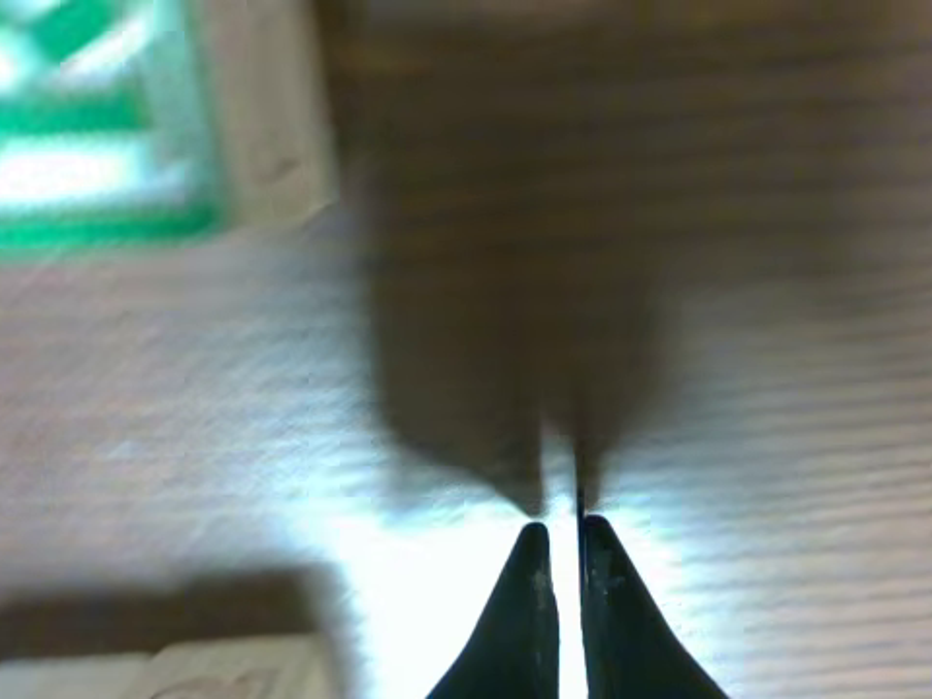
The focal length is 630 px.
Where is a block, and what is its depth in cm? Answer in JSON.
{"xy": [270, 666], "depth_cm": 10.7}
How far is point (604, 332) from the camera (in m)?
0.096
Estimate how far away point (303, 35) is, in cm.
7.9
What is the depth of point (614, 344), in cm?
9.7
